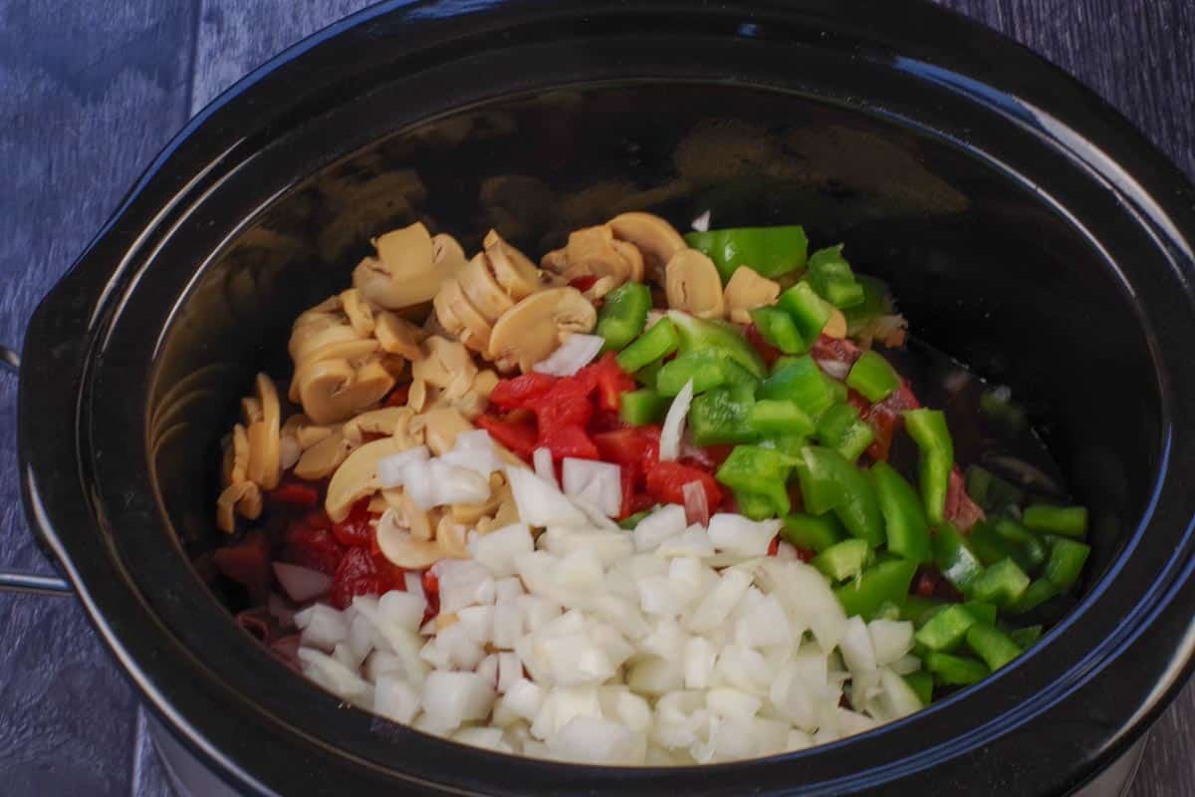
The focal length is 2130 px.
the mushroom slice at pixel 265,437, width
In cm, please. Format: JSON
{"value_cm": 1.0}

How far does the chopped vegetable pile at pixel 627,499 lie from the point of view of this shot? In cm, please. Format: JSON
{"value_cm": 61.0}

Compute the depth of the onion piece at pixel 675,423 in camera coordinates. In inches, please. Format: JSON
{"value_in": 24.0}

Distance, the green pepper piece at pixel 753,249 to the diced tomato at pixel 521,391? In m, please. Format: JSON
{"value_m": 0.088}

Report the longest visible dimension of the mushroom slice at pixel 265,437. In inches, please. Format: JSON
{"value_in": 1.3}

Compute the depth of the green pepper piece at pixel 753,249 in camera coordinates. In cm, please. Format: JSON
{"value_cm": 65.8}

